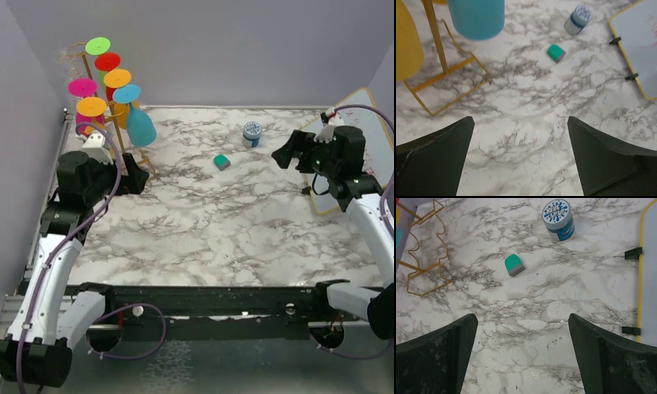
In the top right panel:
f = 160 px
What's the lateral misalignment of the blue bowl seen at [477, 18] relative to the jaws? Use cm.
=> 6.1 centimetres left
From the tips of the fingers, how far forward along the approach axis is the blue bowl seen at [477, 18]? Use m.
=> 0.141 metres
